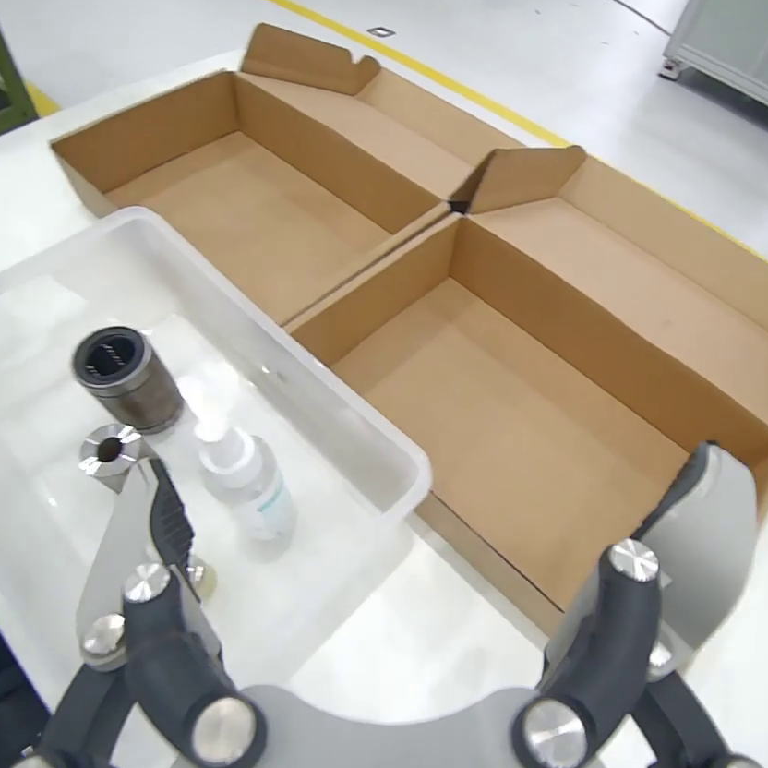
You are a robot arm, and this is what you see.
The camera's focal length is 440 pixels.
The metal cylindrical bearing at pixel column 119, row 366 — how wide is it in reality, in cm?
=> 4.8 cm
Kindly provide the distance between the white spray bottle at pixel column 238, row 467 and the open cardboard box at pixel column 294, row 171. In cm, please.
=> 41.7 cm
